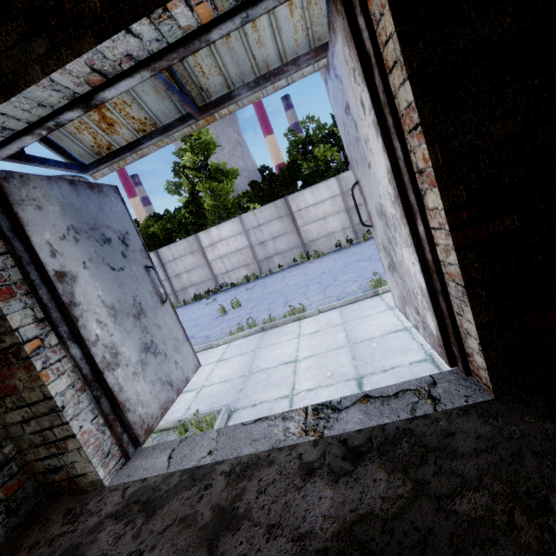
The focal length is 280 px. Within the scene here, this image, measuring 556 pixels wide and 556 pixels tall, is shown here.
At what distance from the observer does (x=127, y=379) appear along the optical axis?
2209mm

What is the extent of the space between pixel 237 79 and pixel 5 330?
2.79m

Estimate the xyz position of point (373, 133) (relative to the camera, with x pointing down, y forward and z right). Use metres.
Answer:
(-0.82, 1.58, 0.54)

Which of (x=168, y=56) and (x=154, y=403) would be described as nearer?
(x=168, y=56)

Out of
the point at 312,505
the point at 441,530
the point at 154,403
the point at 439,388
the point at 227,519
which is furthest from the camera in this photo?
the point at 154,403

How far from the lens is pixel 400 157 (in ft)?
4.67

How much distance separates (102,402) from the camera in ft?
6.52

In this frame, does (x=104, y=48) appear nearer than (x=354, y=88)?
Yes

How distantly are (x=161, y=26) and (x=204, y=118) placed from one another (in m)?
1.78

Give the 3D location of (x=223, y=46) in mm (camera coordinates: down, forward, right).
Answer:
(-2041, 2451, -479)

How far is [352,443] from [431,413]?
44 cm

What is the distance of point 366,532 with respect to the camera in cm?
105

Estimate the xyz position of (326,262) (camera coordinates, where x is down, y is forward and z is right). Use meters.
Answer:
(-0.72, 13.09, 2.27)

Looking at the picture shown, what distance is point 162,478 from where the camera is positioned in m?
1.73

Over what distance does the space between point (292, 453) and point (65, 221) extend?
2.31 m

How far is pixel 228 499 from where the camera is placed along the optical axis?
1.40 m

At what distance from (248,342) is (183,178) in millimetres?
14534

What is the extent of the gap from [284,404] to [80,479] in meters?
2.60

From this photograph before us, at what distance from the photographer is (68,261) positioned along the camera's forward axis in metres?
2.06

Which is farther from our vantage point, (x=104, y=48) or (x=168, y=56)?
(x=168, y=56)

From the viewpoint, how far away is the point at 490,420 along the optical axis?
1285 millimetres

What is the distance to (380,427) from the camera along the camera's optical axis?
1.47 meters

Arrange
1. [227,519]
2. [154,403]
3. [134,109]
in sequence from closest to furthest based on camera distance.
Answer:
1. [227,519]
2. [154,403]
3. [134,109]
